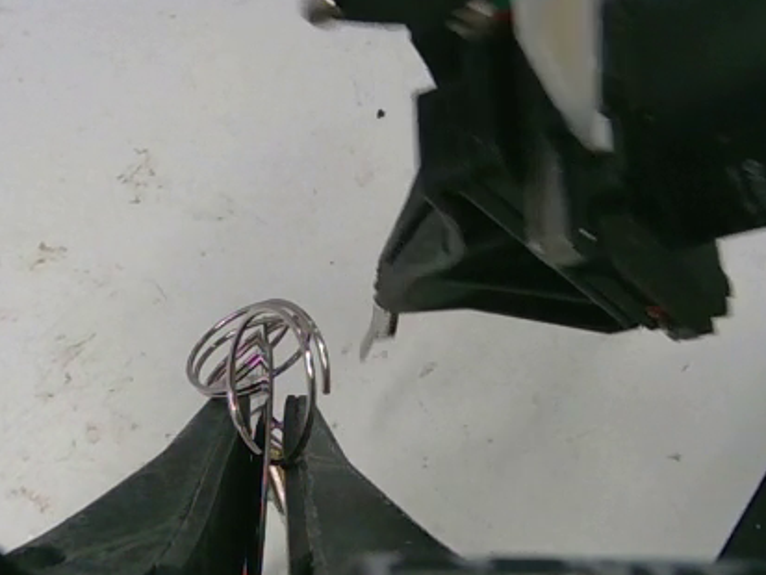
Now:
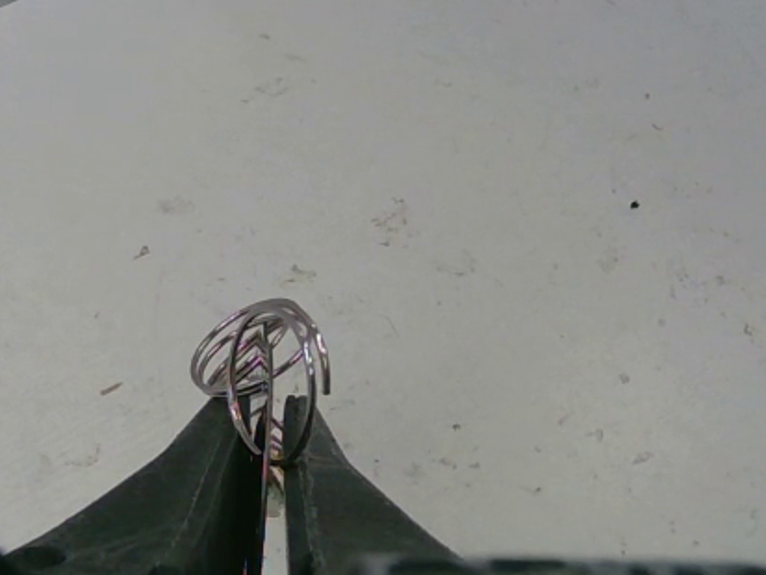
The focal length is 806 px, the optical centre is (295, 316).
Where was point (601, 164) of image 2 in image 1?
[342, 76]
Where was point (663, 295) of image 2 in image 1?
hidden
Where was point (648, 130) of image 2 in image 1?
[382, 34]
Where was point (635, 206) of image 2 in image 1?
[381, 115]
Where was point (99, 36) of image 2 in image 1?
out of view
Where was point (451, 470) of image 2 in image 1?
hidden
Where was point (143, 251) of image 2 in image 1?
out of view
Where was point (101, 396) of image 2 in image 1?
out of view
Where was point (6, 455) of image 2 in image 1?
out of view
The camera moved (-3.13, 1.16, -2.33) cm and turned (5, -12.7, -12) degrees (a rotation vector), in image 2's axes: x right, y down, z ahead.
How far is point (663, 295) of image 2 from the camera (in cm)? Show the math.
Match in image 1: hidden, so can't triangulate
Depth by eye ≈ 45.0 cm
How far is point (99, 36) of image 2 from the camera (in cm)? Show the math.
Match in image 1: out of view, so can't triangulate
Depth by eye ≈ 60.4 cm
